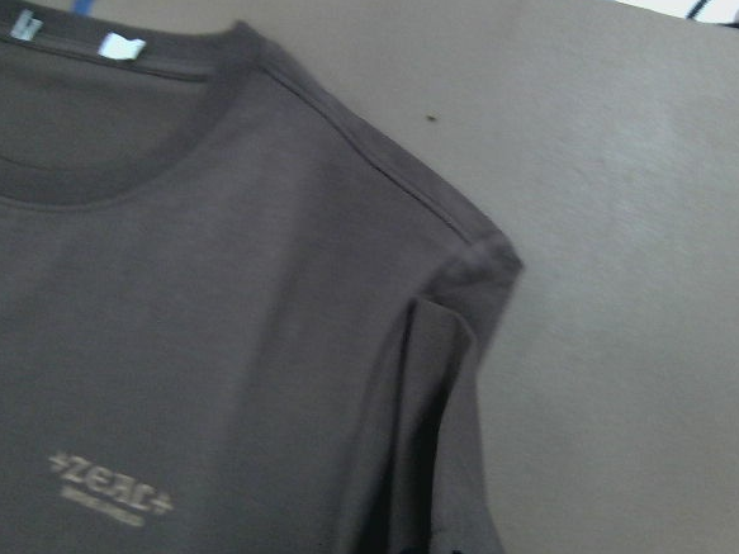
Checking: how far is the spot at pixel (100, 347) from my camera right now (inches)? 10.0 in
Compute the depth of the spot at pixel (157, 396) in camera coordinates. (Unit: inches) 9.7 in
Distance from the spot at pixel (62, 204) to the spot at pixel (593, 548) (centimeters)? 26.8 cm
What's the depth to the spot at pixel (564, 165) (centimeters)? 25.3 cm
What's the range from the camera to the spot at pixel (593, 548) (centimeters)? 21.8 cm
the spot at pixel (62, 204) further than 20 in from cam no
